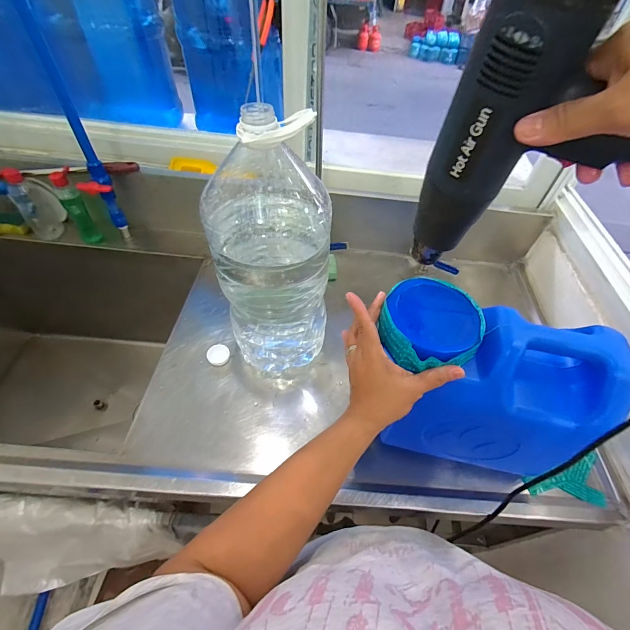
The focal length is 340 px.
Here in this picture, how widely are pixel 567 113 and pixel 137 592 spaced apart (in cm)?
42.6

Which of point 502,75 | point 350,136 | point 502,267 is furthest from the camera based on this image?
point 350,136

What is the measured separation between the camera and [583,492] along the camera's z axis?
1.645ft

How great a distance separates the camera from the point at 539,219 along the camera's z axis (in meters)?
0.79

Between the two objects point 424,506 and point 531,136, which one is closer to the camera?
point 531,136

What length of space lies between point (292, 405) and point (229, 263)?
0.28 meters

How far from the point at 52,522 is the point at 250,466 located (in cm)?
60.8

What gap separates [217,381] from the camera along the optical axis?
61.0cm

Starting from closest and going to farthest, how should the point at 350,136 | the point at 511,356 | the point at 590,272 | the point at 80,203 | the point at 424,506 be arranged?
the point at 511,356, the point at 424,506, the point at 590,272, the point at 80,203, the point at 350,136

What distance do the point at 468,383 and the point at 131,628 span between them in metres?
0.37

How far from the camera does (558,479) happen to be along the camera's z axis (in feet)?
1.69

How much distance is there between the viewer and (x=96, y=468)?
48.9cm

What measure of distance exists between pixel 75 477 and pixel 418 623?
1.605 feet

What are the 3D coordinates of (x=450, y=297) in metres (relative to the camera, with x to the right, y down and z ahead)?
(0.170, -0.020, 0.411)

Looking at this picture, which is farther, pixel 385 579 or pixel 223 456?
pixel 223 456

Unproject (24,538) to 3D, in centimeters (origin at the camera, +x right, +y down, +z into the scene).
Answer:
(-71.0, 55.3, 84.2)

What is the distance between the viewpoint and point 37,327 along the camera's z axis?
1.08 metres

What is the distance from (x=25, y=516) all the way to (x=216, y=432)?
601 millimetres

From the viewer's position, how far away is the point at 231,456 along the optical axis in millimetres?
525

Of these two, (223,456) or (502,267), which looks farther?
(502,267)

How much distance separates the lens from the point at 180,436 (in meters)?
0.54

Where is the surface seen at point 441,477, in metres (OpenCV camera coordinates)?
(0.211, 0.272, 0.539)

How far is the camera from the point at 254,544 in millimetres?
281
